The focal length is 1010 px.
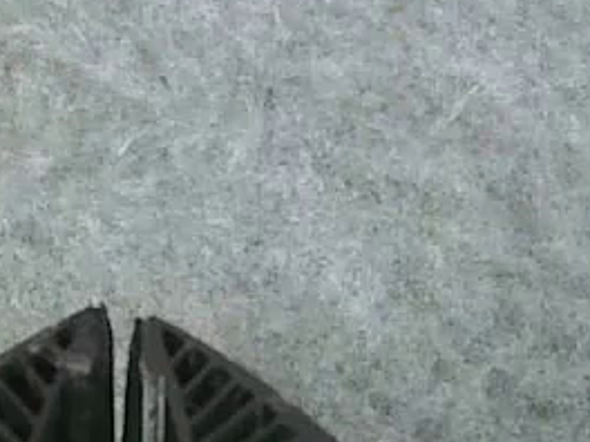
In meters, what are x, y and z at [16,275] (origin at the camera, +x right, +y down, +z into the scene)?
(-0.050, 0.010, 0.181)

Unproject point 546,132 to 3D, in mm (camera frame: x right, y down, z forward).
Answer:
(51, -18, 218)

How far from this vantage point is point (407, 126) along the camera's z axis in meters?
0.210

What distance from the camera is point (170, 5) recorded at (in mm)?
203

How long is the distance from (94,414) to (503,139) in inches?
4.73

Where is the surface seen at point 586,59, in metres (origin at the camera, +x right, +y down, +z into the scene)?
(0.061, -0.034, 0.225)

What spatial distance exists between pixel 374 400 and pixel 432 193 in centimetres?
4.3

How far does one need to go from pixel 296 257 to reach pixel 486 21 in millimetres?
68

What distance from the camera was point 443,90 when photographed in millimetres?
214

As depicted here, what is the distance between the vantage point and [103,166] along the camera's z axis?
19.1cm

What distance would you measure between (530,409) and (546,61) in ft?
0.238

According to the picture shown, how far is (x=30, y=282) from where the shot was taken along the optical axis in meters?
0.181

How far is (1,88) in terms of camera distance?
0.621ft

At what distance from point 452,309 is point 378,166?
3.1 centimetres

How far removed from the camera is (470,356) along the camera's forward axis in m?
0.200

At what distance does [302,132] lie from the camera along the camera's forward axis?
0.668 feet

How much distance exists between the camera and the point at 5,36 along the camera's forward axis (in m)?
0.192

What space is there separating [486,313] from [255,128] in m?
0.057
